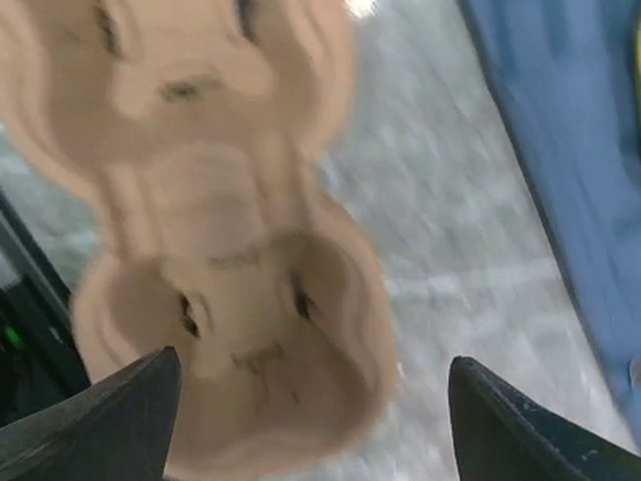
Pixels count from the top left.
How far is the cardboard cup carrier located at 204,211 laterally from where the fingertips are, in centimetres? left 3.8 centimeters
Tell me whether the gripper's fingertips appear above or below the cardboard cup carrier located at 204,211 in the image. below
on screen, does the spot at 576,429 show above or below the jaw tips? below
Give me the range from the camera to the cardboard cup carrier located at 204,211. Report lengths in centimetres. 20.0 centimeters
